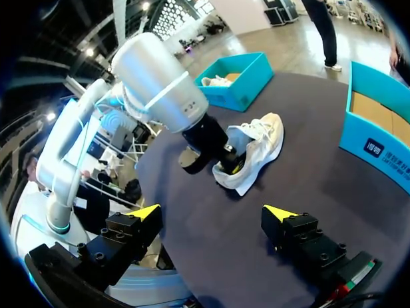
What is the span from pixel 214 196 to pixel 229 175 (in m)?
0.142

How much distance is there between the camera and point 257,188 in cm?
37.7

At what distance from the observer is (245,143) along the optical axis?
1.219 ft

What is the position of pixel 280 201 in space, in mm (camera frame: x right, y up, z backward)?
(198, -127, -315)

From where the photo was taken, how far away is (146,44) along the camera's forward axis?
5.90 inches

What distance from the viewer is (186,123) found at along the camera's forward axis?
23.0 cm

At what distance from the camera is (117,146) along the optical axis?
2.323m

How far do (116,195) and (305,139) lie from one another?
11.358 feet

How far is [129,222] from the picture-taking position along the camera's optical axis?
7.0 centimetres

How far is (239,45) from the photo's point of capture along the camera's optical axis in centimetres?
328.1

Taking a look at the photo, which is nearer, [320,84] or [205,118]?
[205,118]

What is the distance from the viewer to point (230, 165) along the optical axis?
0.339 metres

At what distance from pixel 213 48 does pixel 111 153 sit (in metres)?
5.192

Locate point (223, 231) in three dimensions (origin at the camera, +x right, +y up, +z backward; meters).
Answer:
(0.052, -0.229, -0.370)

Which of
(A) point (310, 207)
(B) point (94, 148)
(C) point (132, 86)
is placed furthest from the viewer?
(B) point (94, 148)

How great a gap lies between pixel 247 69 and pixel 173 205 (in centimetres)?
63.9

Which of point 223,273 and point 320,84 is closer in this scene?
point 223,273

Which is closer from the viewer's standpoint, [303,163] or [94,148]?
[303,163]

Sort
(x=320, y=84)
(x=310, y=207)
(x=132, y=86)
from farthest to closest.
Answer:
(x=320, y=84), (x=310, y=207), (x=132, y=86)

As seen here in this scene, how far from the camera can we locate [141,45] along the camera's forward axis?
0.146 m

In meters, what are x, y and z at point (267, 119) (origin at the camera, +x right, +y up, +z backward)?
(0.191, 0.107, -0.394)

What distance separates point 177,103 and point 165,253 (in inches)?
47.38

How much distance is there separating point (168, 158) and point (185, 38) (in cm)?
777.7
